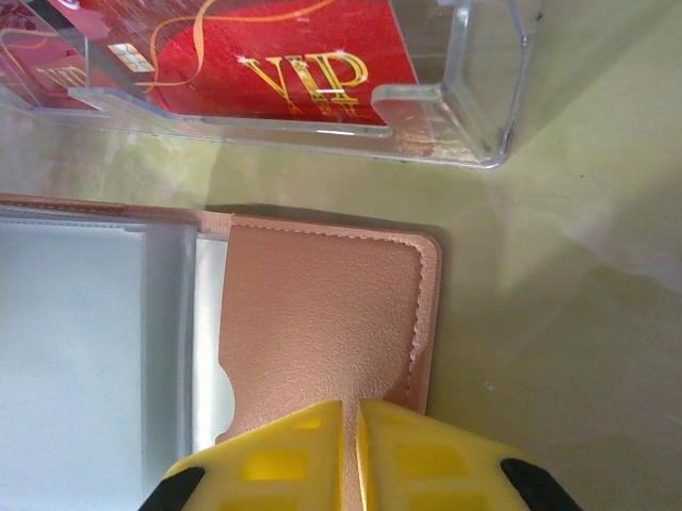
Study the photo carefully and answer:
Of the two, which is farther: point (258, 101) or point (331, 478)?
point (258, 101)

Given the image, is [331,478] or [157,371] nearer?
[331,478]

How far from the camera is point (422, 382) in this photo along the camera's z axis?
8.8cm

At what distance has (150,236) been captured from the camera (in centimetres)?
10.8

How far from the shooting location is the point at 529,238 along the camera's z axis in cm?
7.7

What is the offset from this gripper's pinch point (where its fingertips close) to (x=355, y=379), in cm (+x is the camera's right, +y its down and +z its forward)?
(0.1, -0.8, 0.2)

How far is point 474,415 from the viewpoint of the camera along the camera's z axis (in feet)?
0.275

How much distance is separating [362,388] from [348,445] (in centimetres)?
1.3

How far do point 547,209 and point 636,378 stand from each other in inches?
1.26

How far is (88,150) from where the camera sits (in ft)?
0.553

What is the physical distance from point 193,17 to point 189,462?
3.11 inches

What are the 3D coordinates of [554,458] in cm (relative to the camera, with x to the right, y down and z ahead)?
(3.9, 3.7, 7.6)

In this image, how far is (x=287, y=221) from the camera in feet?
0.340

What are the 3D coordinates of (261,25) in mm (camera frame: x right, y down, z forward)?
(-14, -40, 72)

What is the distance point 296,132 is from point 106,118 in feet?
0.305

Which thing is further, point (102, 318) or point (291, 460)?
point (102, 318)

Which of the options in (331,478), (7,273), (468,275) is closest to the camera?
(331,478)

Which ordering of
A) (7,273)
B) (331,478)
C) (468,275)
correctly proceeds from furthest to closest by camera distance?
(7,273)
(468,275)
(331,478)

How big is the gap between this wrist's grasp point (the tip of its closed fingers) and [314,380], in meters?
0.013

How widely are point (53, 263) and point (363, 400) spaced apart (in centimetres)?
9.0

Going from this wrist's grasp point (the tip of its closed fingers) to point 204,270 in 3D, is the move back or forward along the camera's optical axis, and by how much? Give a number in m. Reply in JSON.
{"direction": "forward", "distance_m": 0.024}

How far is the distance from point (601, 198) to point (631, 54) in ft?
0.077

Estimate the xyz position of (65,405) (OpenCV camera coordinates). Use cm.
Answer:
(-7.9, 4.2, 11.6)

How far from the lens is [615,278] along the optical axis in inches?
2.74

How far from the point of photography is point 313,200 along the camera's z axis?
0.105 m

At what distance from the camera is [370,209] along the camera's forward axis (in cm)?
9.6

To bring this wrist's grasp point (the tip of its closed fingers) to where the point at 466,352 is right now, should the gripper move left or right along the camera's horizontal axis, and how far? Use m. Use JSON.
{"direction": "right", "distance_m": 0.023}
